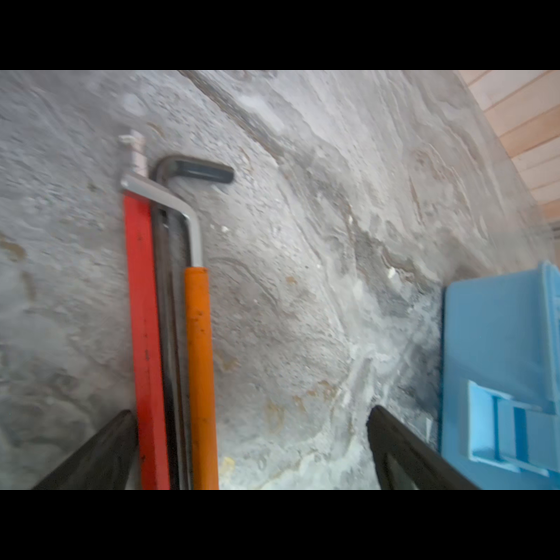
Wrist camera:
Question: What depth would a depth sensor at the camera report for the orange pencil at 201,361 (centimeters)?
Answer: 10.4 cm

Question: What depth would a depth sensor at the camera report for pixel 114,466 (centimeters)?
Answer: 7.2 cm

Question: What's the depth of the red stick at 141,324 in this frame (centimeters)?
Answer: 9.5 cm

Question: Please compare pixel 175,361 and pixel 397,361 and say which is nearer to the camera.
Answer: pixel 175,361

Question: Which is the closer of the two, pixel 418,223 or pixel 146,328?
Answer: pixel 146,328

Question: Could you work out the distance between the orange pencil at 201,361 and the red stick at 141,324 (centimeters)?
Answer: 3.0 cm

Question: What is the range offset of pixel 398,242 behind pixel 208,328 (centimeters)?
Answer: 12.8 cm

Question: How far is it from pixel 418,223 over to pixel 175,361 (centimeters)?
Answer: 26.5 cm

